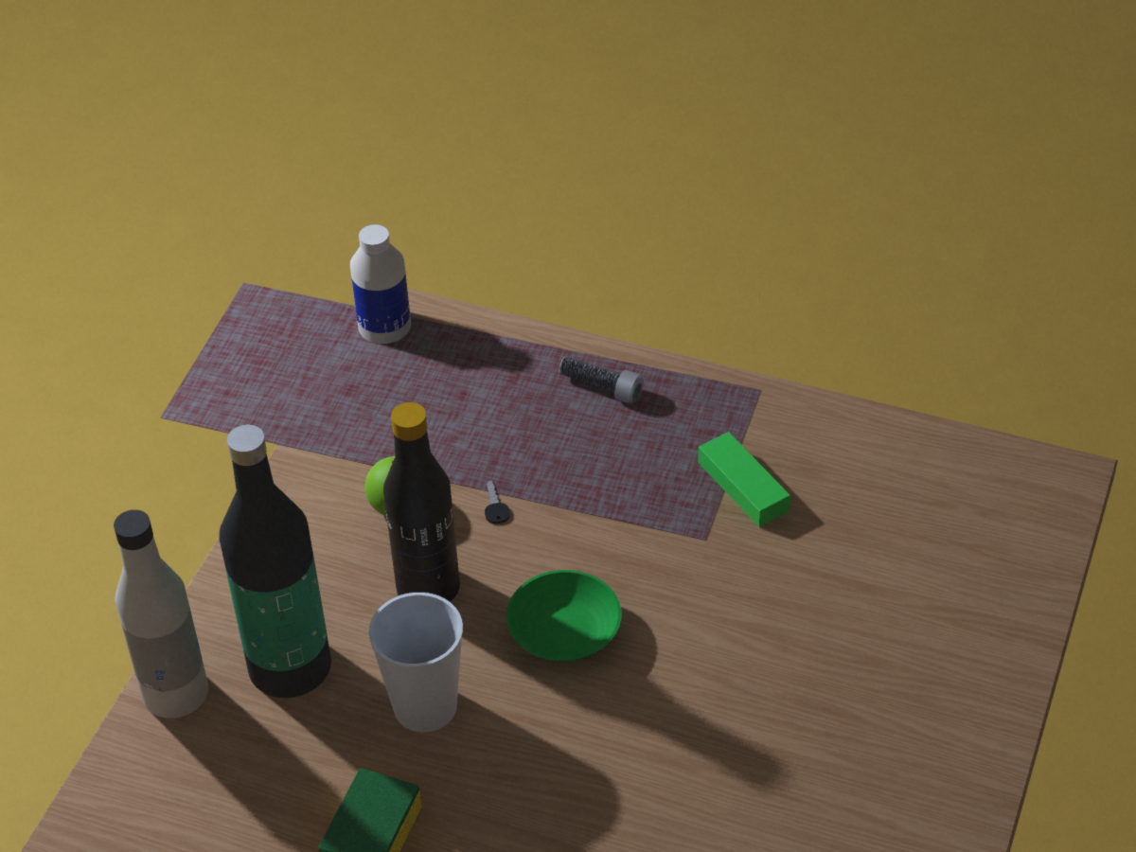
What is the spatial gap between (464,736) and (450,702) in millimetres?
35

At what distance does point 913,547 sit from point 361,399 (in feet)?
1.888

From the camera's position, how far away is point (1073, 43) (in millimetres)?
4162

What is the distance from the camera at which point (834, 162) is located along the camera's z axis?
3.942 metres

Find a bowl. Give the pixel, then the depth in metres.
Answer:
[563,615], 2.044 metres

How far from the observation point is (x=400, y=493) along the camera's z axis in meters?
1.953

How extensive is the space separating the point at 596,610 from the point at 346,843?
33.8cm

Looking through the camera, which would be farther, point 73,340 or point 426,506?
point 73,340

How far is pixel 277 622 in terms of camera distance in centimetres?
191.4

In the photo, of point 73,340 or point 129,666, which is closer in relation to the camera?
point 129,666

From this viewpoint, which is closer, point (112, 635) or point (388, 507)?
point (388, 507)

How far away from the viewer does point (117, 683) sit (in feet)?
10.461

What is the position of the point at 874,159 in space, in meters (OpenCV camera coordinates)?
(0.545, -0.474, 3.945)

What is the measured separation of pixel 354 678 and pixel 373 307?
1.429 feet

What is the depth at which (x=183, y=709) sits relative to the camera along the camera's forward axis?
1975mm

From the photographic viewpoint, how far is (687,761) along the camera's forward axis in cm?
193.3

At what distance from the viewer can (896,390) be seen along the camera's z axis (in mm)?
3549

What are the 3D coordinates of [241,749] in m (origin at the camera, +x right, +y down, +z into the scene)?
(-0.288, 0.285, 1.955)

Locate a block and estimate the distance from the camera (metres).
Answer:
[744,479], 2.127 metres
